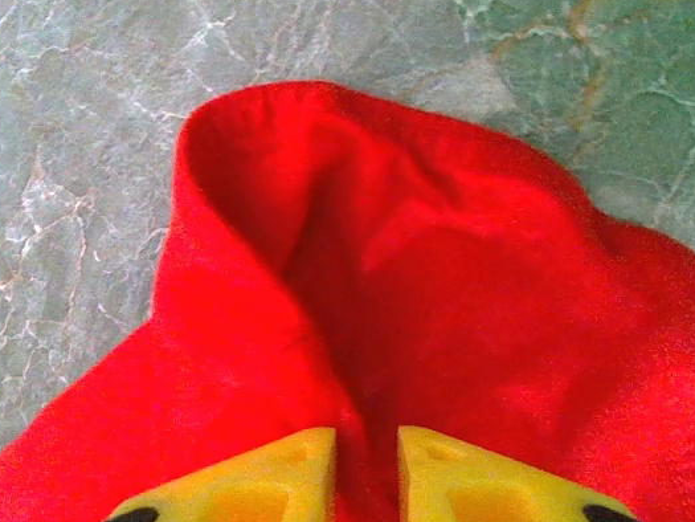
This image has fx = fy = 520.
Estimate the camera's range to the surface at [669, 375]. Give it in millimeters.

93 millimeters

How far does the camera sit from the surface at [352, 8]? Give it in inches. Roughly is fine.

4 inches

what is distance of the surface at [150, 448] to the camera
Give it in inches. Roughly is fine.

5 inches

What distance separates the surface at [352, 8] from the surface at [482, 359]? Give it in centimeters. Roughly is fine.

8 centimeters

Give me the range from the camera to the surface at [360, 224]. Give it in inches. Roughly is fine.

4 inches

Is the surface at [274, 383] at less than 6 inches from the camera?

Yes

